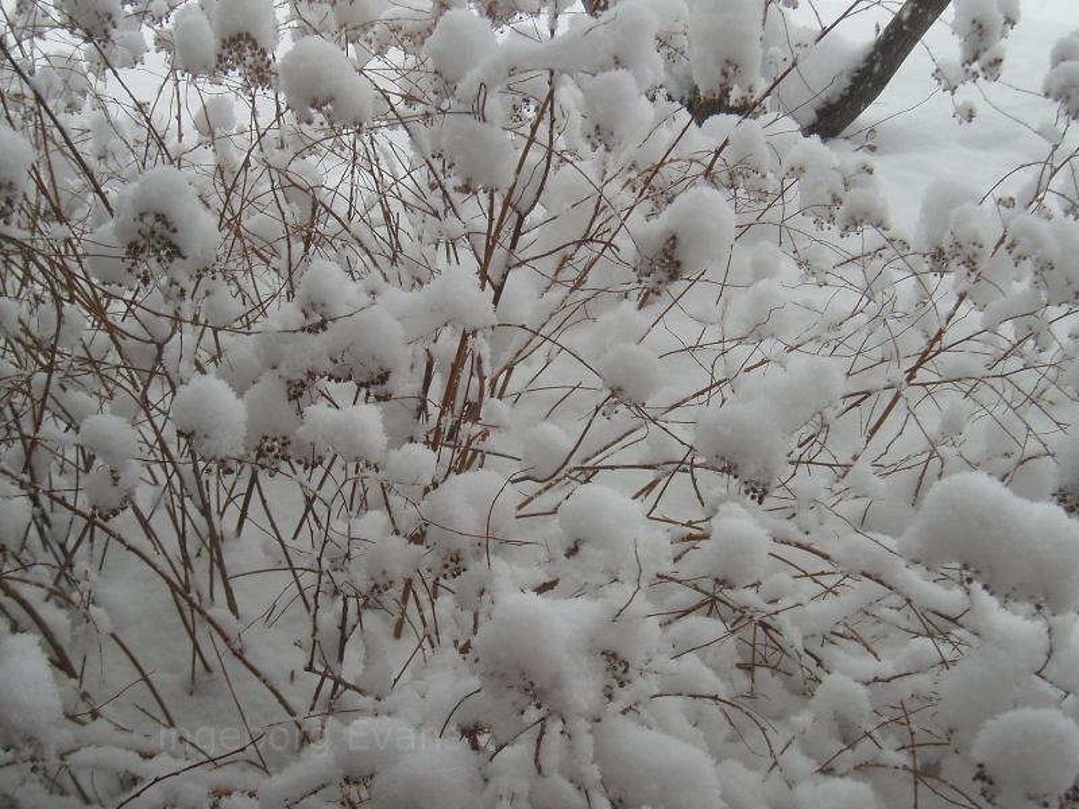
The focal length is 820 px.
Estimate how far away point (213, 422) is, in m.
0.656
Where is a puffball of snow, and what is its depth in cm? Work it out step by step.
Position in the image: (541, 650)
Opposite edges: (491, 619), (599, 688)
Apparent size = √((599 − 491)² + (688 − 619)²) = 128 px
Physical size ≈ 8.8 cm
Depth = focal length × physical size ÷ apparent size = 820 × 8.8 ÷ 128 = 56.4 cm
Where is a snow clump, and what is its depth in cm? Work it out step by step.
Position in the image: (324, 82)
Opposite edges: (285, 54), (368, 119)
Apparent size = √((368 − 285)² + (119 − 54)²) = 105 px
Physical size ≈ 9.7 cm
Depth = focal length × physical size ÷ apparent size = 820 × 9.7 ÷ 105 = 75.8 cm
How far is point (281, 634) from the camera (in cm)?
99.2
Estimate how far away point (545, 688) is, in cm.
56.4
